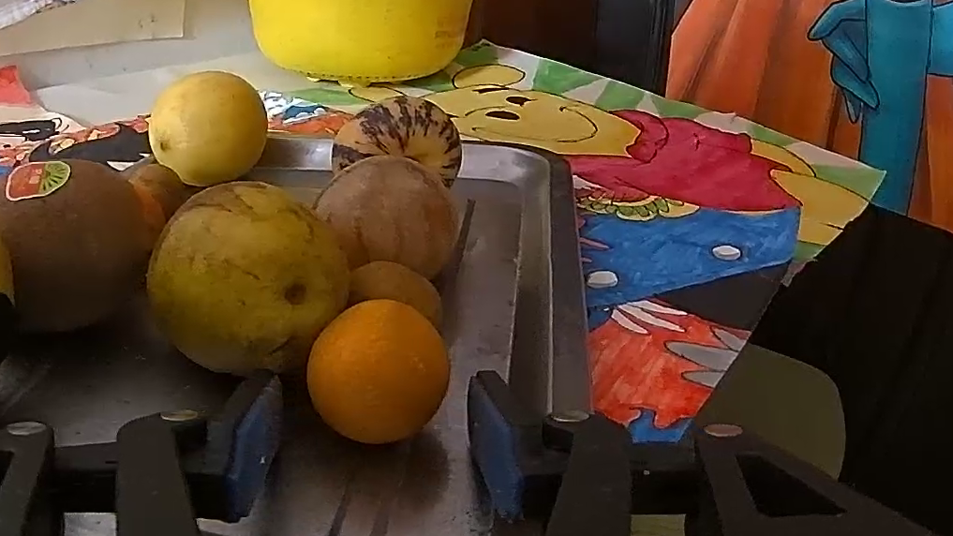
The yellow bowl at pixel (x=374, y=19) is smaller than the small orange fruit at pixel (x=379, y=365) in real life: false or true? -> False
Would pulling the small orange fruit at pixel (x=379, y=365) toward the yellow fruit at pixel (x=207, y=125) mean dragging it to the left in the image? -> Yes
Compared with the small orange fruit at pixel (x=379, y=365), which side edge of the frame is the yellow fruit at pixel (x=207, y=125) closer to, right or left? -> Left
